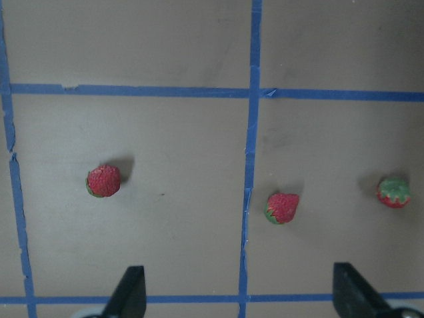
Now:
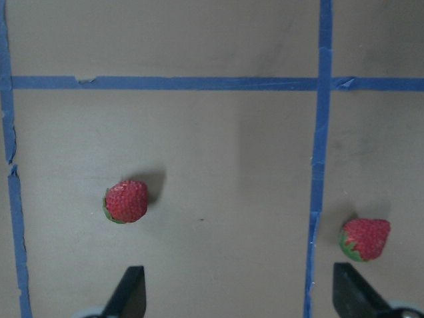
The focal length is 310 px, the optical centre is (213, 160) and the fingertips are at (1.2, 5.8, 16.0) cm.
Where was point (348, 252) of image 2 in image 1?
[268, 217]
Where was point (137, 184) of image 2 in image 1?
[111, 168]
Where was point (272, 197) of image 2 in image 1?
[216, 178]
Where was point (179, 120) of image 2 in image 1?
[144, 119]
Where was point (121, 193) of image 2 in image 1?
[99, 174]
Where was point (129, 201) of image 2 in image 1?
[106, 180]
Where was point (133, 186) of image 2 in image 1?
[108, 170]
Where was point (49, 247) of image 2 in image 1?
[44, 216]
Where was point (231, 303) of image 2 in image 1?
[185, 256]
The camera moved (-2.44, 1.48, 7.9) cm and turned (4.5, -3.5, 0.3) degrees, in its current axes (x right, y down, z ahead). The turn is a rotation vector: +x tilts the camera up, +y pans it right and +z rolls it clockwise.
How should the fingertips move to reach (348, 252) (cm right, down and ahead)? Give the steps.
Same point in image 1: (268, 217)
Lens distortion: small
Without the rotation = (268, 217) rotated by (-4.5, 3.5, -0.3) degrees = (289, 243)
Parallax in x = 289 - 348 = -59 px
Pixels from centre = 289 - 213 = 76 px
Depth = (focal length * move right - pixels from centre * move ahead) / parallax = (310 * (-2.44) - 76 * 7.9) / (-59) = (-756.4 - 600.4) / (-59) = -1356.8 / (-59) = 23.0 cm
Right of the camera = (x - centre x) * depth / focal length = (348 - 213) * 23.0 / 310 = 10.0 cm
Down from the camera = (y - centre y) * depth / focal length = (252 - 160) * 23.0 / 310 = 6.8 cm
Offset = (right, down, depth) - fingertips = (10.0, 6.8, 23.0) - (1.2, 5.8, 16.0) = (8.8, 1.0, 7.0) cm
Between the fingers? no
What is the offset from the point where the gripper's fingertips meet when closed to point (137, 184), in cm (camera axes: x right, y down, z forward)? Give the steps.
Same point in image 1: (111, 168)
Lens distortion: small
Without the rotation = (111, 168) rotated by (-4.5, 3.5, -0.3) degrees = (131, 193)
Parallax in y = 193 - 184 = 9 px, too small to triangulate
Estimated depth: about 22.9 cm
Right of the camera = (x - centre x) * depth / focal length = (137 - 213) * 22.9 / 310 = -5.6 cm
Down from the camera = (y - centre y) * depth / focal length = (184 - 160) * 22.9 / 310 = 1.8 cm
Offset = (right, down, depth) - fingertips = (-5.6, 1.8, 22.9) - (1.2, 5.8, 16.0) = (-6.8, -4.0, 6.9) cm
Between the fingers? no
